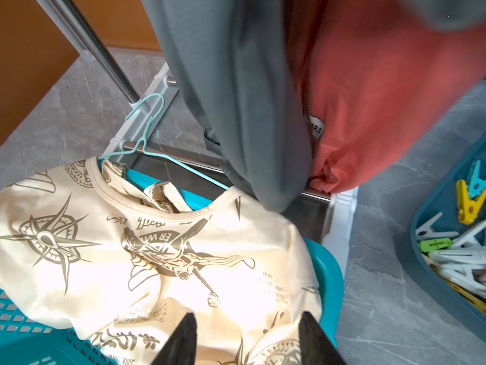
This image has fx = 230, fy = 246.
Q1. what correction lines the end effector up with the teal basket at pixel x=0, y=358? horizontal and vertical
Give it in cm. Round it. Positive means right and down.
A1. [-29, +19]

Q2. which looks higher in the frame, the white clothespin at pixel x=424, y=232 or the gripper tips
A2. the white clothespin at pixel x=424, y=232

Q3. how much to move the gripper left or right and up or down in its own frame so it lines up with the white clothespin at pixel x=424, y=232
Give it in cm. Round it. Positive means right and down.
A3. [+22, +8]

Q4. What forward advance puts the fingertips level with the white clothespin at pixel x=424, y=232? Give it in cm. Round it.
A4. 17

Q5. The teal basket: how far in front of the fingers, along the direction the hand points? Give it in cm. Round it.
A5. 9

